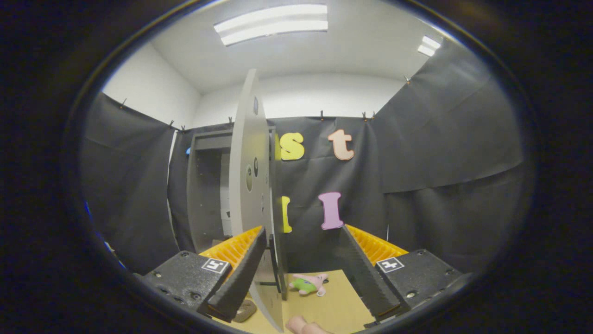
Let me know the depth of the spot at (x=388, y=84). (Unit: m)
1.486
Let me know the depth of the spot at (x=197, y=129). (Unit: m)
1.140
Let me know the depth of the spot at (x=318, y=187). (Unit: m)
1.064
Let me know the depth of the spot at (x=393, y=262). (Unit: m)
0.063
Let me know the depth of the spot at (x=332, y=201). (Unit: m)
1.025
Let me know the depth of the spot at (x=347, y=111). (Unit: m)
1.329
